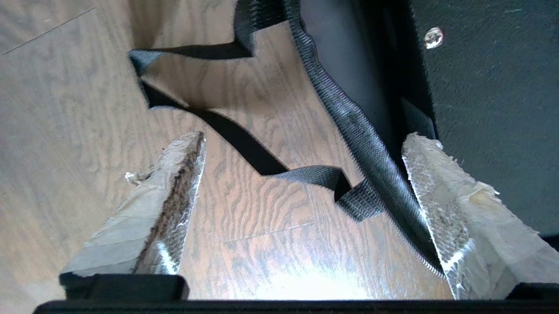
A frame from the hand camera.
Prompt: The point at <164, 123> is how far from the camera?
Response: 309 millimeters

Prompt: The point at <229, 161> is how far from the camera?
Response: 320 millimeters

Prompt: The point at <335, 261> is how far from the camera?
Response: 364 millimeters

